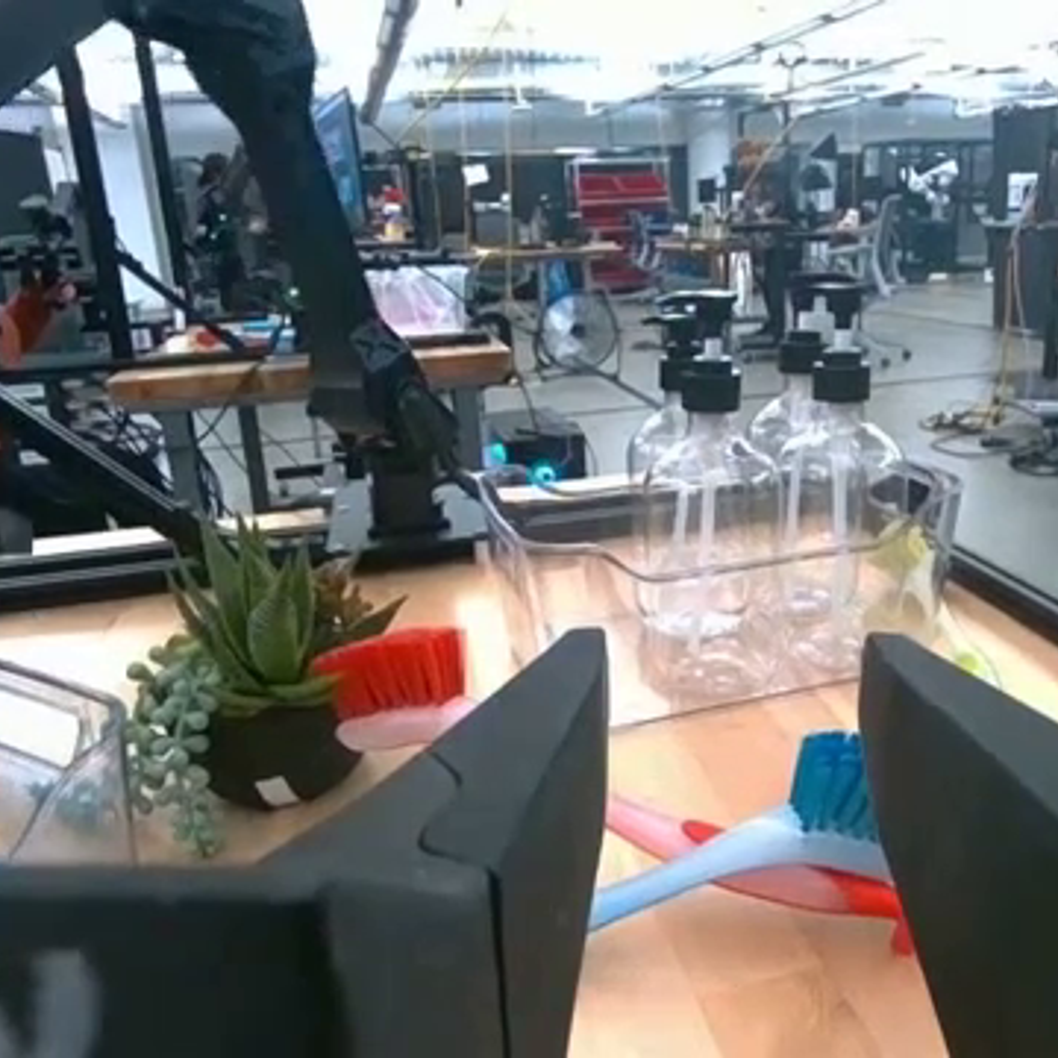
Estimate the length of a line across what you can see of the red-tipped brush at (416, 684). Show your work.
Physical size: about 5.7 cm
Endpoints: (335, 706), (463, 673)
Size in pixels = sqrt((463 - 335)^2 + (706 - 673)^2) = 132 px
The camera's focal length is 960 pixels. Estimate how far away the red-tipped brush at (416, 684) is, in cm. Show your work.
Distance = focal length * physical size / size in pixels = 960 * 5.7 / 132 = 41.5 cm
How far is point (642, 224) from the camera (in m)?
5.074
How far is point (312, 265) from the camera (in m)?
0.657
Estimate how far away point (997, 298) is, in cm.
491.2
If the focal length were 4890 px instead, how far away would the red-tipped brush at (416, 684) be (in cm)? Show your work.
Distance = focal length * physical size / size in pixels = 4890 * 5.7 / 132 = 211.2 cm
